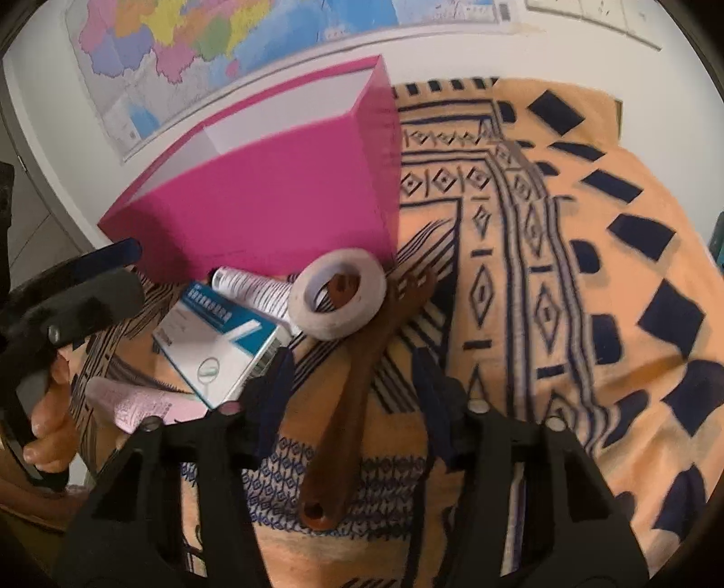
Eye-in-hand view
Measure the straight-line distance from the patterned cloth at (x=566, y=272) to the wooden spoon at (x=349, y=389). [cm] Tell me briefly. That's roughly 15.0 centimeters.
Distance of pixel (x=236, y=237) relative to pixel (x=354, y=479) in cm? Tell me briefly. Estimated: 16.7 centimeters.
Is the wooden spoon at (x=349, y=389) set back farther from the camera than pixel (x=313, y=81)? No
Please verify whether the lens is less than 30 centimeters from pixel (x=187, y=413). Yes
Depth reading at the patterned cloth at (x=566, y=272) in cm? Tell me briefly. 13.8 centimeters.
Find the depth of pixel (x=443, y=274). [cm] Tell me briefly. Around 16.8 centimeters.
